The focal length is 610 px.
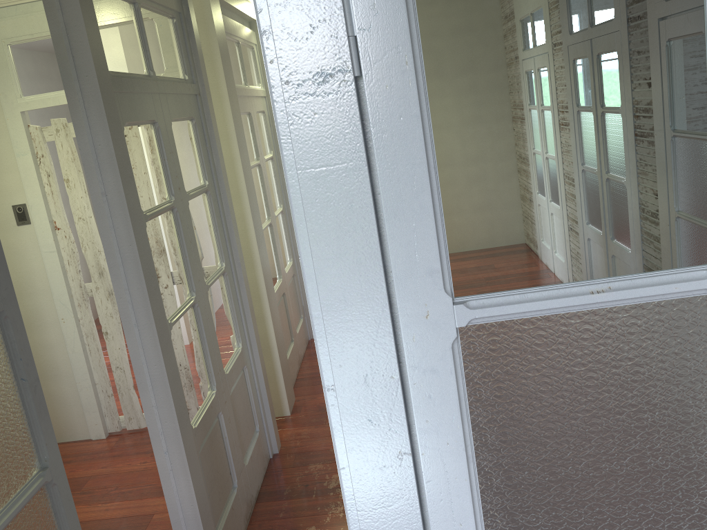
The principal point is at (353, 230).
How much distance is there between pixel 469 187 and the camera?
828 millimetres

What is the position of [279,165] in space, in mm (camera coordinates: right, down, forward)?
(-603, -532, 5014)

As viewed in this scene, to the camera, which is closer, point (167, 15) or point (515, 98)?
point (515, 98)

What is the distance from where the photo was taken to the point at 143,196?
3.79 meters

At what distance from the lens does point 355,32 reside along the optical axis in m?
0.78

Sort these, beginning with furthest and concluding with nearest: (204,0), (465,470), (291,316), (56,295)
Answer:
1. (291,316)
2. (56,295)
3. (204,0)
4. (465,470)

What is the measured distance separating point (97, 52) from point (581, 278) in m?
1.78

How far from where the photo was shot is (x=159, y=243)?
3846mm

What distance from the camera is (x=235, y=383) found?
3152 mm

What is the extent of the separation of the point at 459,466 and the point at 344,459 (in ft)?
0.56

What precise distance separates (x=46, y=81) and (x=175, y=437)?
570cm

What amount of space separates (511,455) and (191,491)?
1.75m

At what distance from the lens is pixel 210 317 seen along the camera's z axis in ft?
9.43

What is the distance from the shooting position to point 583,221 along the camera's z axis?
83cm

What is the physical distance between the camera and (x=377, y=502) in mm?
906

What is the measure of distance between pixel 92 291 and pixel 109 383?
2.10ft

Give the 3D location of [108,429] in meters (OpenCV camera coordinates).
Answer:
(-1.66, 1.35, 4.14)

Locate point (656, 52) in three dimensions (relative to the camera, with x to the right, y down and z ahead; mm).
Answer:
(387, -228, 779)

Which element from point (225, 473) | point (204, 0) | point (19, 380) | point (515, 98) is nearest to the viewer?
point (515, 98)

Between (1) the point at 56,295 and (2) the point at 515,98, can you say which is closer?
(2) the point at 515,98

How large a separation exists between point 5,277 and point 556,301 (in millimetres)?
1218

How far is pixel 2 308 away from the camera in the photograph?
1378 millimetres
